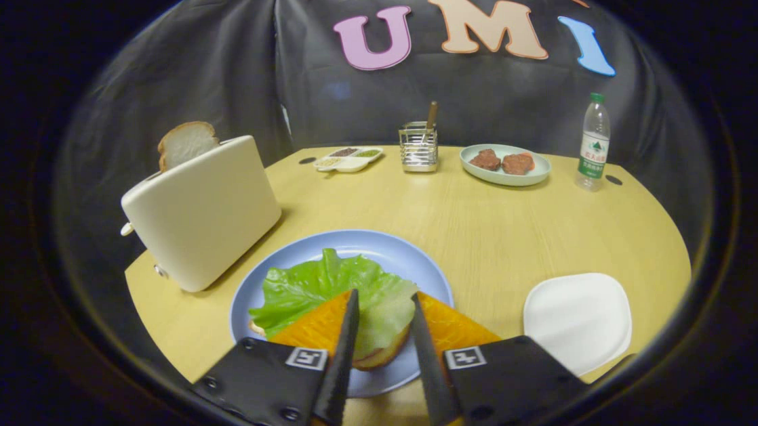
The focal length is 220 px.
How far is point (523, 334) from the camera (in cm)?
13.7
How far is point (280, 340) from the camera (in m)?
0.075
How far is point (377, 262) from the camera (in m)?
0.234
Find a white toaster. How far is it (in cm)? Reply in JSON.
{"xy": [202, 210], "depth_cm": 19.7}
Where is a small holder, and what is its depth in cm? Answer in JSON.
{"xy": [419, 137], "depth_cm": 45.5}
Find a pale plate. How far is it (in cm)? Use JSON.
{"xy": [403, 261], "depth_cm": 22.3}
